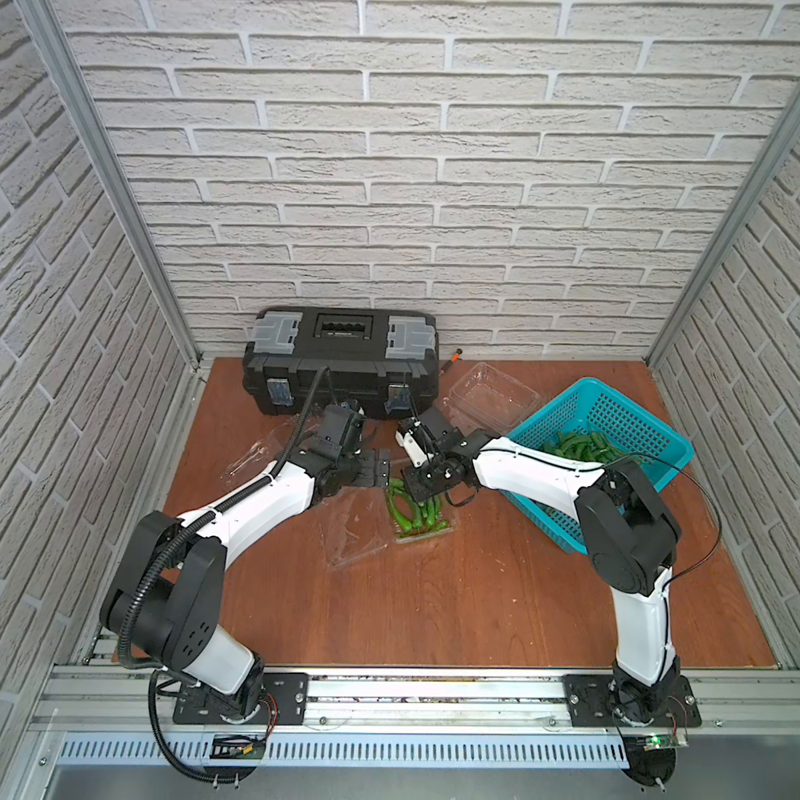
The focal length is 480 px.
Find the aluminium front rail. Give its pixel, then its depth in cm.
(341, 701), 76.7 cm
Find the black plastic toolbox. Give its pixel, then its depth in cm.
(298, 357), 98.8 cm
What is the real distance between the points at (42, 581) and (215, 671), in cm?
37.9
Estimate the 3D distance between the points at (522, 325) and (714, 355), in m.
0.42
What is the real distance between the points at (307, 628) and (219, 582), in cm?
42.0
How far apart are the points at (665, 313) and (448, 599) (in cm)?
85.1
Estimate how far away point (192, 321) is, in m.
1.19
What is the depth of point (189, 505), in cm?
97.7
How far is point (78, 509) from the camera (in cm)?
83.5
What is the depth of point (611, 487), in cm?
57.4
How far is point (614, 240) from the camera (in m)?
1.03
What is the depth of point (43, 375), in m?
0.74
